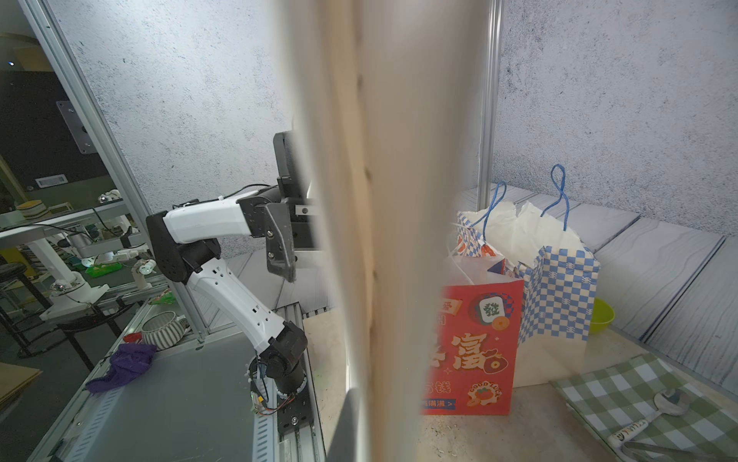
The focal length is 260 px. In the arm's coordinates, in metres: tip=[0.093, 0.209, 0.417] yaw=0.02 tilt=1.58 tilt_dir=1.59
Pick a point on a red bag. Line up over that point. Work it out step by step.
Red bag: pixel (476, 343)
Where the gripper would land: below the image
Offset right in the image ≈ 0.147 m
Offset up in the image ≈ 0.254 m
Image right, in the arm's axes = (cos(yaw), sin(yaw)) = (cos(0.02), sin(0.02)) = (1.000, 0.020)
Image up, in the arm's axes = (-sin(yaw), cos(yaw)) = (-0.020, 1.000)
Move = offset right × image right + offset up × image up = 0.147 × (1.000, 0.020) + 0.254 × (-0.020, 1.000) = (0.142, 0.257) m
New position = tip + move = (0.093, 0.209) + (0.142, 0.257) = (0.235, 0.466) m
Distance to move = √(0.142² + 0.257²) = 0.294 m
Already lined up (within 0.02 m)? 0.294 ≥ 0.02, so no
